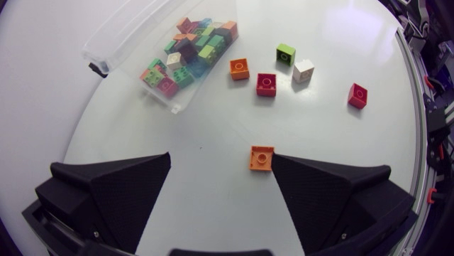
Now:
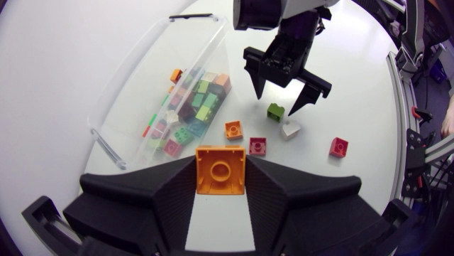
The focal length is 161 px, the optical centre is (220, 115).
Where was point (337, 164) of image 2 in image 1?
[357, 115]
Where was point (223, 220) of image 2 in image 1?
[219, 176]
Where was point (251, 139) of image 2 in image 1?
[259, 74]
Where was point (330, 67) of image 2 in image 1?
[340, 29]
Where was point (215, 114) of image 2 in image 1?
[219, 57]
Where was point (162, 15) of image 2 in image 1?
out of view
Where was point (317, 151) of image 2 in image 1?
[334, 97]
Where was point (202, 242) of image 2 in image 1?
[189, 208]
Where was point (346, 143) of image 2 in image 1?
[365, 91]
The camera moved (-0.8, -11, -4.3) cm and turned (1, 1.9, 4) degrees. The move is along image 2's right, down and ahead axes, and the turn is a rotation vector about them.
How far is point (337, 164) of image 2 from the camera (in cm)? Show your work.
Same point in image 1: (357, 115)
Lens distortion: too large to triangulate
Depth ≈ 24.9 cm
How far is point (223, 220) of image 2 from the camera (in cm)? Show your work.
Same point in image 1: (219, 176)
Lens distortion: too large to triangulate
Depth ≈ 26.6 cm
